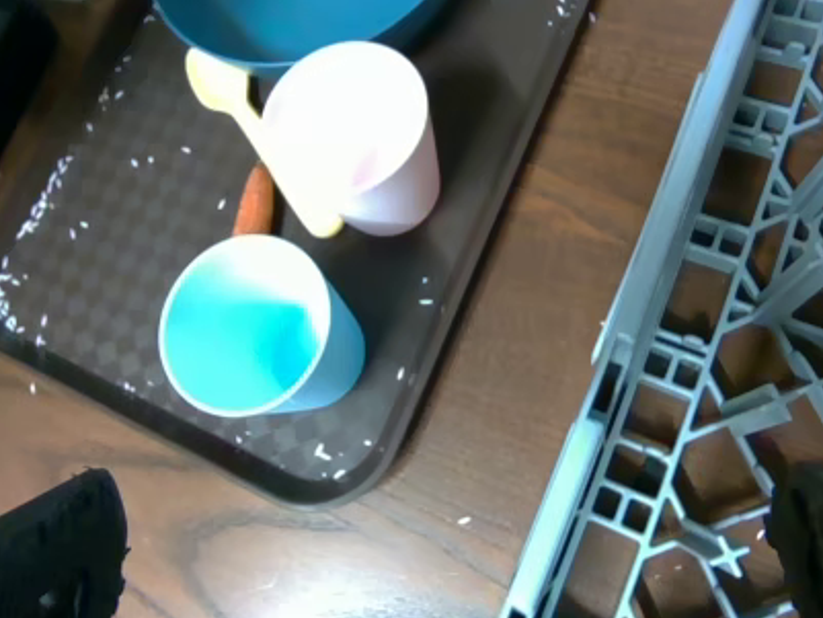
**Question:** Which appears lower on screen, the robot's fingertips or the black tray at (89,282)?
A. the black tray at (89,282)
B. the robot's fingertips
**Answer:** B. the robot's fingertips

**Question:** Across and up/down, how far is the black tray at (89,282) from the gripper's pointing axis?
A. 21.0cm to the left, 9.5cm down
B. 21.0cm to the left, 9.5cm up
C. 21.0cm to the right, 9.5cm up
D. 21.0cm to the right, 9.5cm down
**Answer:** A. 21.0cm to the left, 9.5cm down

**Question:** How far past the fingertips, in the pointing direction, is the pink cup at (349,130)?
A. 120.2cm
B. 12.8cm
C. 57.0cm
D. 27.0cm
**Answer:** D. 27.0cm

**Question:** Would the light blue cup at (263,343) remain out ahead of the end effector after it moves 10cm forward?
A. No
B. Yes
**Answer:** B. Yes

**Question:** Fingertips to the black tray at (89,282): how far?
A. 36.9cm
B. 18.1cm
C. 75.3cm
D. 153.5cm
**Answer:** A. 36.9cm

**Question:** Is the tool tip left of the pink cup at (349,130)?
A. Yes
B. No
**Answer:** B. No

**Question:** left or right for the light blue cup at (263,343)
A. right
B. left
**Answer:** B. left

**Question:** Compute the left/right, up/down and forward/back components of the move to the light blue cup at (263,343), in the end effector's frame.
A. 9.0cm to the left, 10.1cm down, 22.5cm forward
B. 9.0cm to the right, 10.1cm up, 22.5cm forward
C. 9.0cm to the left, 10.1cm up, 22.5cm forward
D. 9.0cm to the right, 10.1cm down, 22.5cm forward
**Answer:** A. 9.0cm to the left, 10.1cm down, 22.5cm forward

